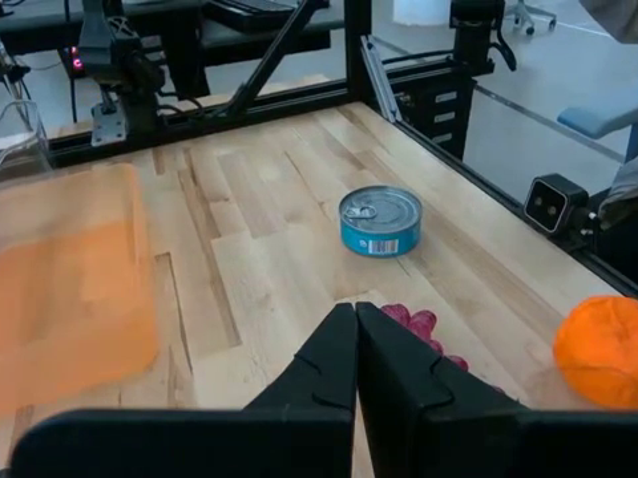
(1) Is pixel (172, 128) nearer to the camera than pixel (106, 418), or the other way round?
Solution: pixel (106, 418)
(2) I need to know: is pixel (558, 222) nearer the camera than pixel (223, 129) is? Write 1 for yes and 0 for no.
Solution: 1
(3) What's the difference between how far pixel (255, 84) is and how far pixel (7, 255) is from the camera (meters)? Number only.
Solution: 0.211
(4) I want to know how far pixel (20, 432) is from the camera. Measure in meters. Number only.
Solution: 0.309
